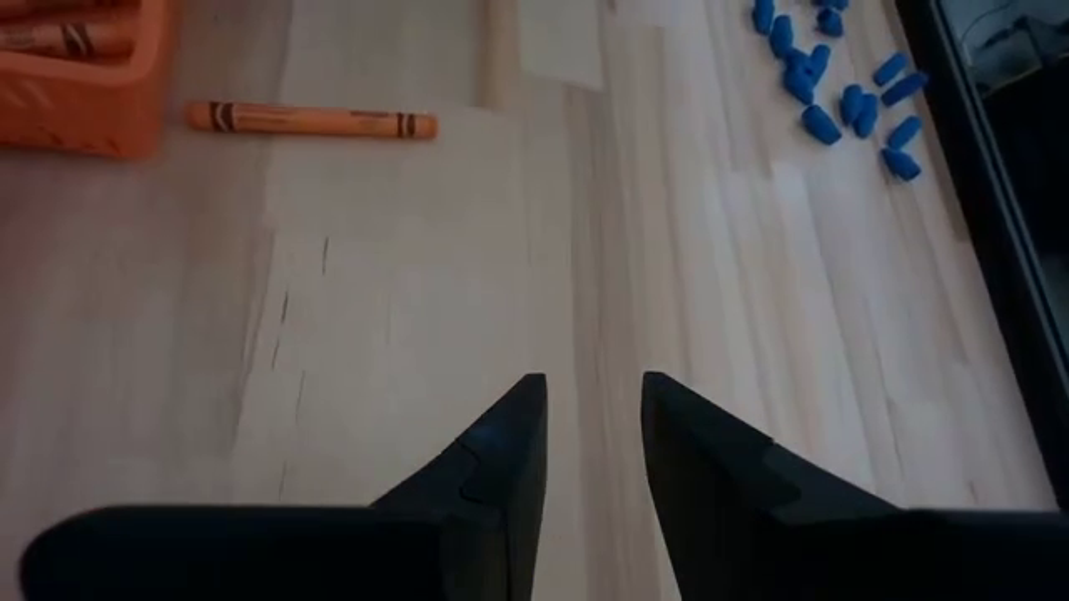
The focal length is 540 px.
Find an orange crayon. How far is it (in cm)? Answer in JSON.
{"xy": [309, 122], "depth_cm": 18.9}
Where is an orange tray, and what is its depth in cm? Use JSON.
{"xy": [67, 75], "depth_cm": 13.0}
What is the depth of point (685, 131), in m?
0.265
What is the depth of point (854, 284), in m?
0.276
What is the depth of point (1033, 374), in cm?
29.7
